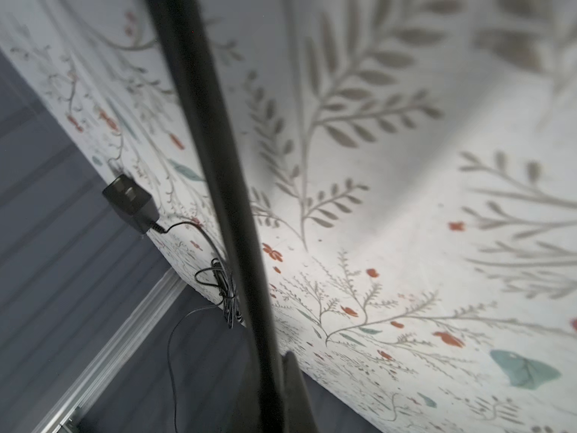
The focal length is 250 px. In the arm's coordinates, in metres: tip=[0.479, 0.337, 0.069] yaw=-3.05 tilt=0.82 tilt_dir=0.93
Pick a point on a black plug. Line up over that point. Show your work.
Black plug: at (132, 203)
Going straight down, the gripper lands at: (338, 249)
Offset right in the picture ≈ -0.173 m
Offset up in the picture ≈ -0.084 m, after correcting for the viewing angle (in raw pixels, the point is above the landing spot)
Picture right, in the arm's axes = (cos(yaw), sin(yaw)) = (cos(-3.05), sin(-3.05)) = (-0.996, -0.091)
Picture up, in the arm's axes = (-sin(yaw), cos(yaw)) = (0.091, -0.996)
Move = offset right · picture right + offset up · picture up = -0.173 · (-0.996, -0.091) + (-0.084) · (0.091, -0.996) = (0.165, 0.099) m
New position = tip + move = (0.479, 0.337) + (0.165, 0.099) = (0.644, 0.436) m
Length of the move = √(0.165² + 0.099²) = 0.192 m
Lined up already (within 0.02 m)? 0.192 ≥ 0.02, so no
